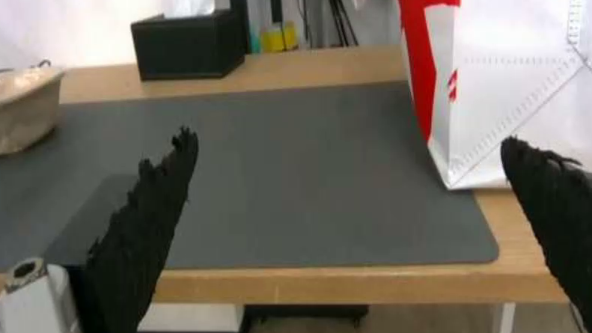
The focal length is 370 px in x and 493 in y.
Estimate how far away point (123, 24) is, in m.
0.946
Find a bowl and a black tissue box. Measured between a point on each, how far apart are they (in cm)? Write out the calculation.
Bowl: at (7, 107), depth ≈ 48.4 cm
Black tissue box: at (187, 47), depth ≈ 75.9 cm
Difference in the image plane ≈ 18.2 cm
Depth difference = 75.9 - 48.4 = 27.5 cm
Total distance = sqrt(difference in the image plane^2 + depth difference^2) = sqrt(18.2^2 + 27.5^2) = 33.0 cm
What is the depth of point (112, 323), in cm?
7.8
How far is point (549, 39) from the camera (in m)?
0.308
